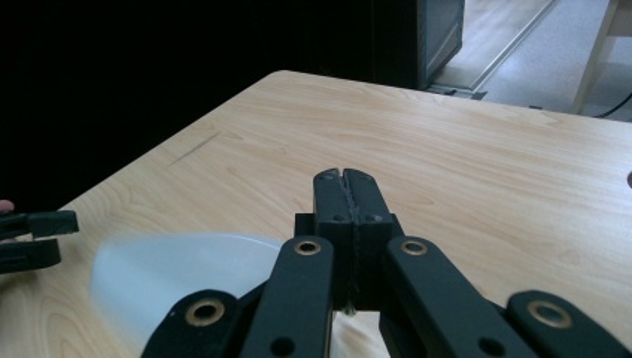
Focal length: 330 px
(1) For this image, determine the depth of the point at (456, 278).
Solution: roughly 6 centimetres
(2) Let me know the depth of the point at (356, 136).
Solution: roughly 40 centimetres
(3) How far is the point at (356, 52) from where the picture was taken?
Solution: roughly 131 centimetres
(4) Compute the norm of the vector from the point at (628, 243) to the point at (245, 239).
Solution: roughly 30 centimetres
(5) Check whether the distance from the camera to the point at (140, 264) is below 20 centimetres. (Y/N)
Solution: N
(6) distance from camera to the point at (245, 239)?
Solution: roughly 31 centimetres
